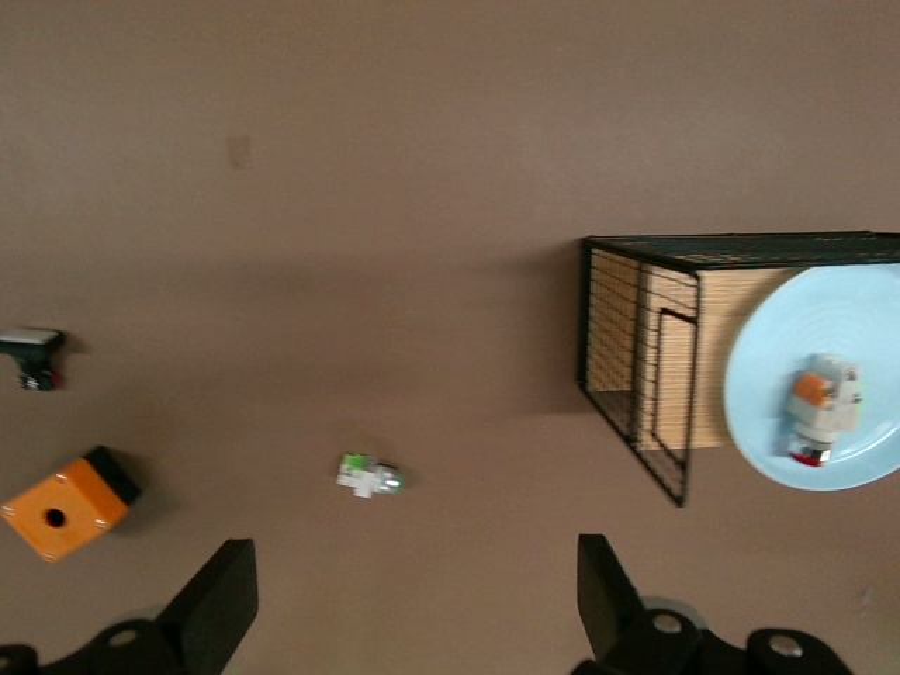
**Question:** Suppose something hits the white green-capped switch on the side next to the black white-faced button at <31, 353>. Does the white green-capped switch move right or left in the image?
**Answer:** Right

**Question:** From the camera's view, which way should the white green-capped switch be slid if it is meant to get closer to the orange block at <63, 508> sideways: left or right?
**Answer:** Left

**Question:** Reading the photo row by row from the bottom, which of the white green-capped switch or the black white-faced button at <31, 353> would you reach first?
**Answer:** The white green-capped switch

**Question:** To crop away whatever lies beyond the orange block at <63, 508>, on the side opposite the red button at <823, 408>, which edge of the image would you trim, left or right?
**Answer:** Left

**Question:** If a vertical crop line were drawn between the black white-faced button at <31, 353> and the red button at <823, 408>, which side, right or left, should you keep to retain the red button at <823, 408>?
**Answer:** Right

